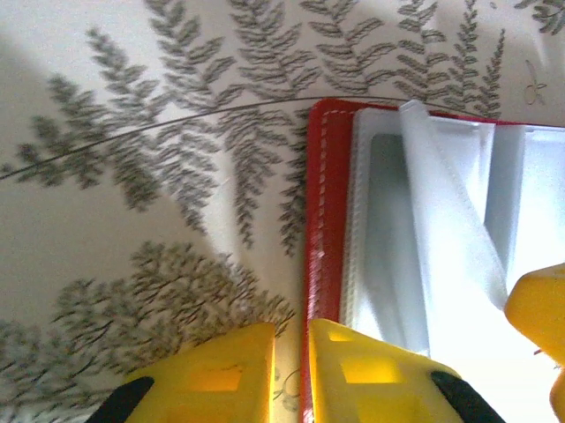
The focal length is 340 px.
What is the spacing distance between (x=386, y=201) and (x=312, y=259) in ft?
0.099

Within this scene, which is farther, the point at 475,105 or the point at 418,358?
the point at 475,105

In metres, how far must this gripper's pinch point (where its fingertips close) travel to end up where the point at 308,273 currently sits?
0.018

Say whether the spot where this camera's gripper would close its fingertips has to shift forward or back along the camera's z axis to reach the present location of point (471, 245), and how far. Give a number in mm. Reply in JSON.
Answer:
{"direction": "forward", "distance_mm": 30}

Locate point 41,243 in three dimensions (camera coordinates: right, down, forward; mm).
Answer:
(-49, 6, 68)

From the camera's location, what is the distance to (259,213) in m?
0.089

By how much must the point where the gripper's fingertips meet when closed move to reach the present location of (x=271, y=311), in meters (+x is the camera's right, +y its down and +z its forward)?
(-0.006, -0.007, 0.001)

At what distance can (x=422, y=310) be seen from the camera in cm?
11.9

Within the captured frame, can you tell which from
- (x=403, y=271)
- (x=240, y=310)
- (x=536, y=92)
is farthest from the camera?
(x=536, y=92)

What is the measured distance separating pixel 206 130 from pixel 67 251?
3.9cm

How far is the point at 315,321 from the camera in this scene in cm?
8.8

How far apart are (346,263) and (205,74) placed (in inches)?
2.53

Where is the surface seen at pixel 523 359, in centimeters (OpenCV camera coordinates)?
(11.1, 6.9, 15.9)

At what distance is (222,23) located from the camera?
79 millimetres

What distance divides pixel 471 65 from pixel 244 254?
0.105 m

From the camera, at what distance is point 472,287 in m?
0.128

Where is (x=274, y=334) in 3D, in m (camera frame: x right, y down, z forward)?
(-0.003, 0.032, 0.089)

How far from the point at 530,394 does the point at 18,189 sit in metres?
0.224

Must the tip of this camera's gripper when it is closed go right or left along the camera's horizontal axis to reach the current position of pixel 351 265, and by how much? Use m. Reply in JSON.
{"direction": "right", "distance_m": 0.018}

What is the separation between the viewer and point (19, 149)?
6.4 centimetres

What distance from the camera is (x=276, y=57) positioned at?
0.283 feet

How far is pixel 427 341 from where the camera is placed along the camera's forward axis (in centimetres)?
12.3

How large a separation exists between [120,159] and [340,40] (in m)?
0.066

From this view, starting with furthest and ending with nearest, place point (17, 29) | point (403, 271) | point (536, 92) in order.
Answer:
point (536, 92) → point (403, 271) → point (17, 29)

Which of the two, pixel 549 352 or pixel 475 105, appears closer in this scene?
pixel 549 352

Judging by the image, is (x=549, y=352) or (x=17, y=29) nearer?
(x=17, y=29)

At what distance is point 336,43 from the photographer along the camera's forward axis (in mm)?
94
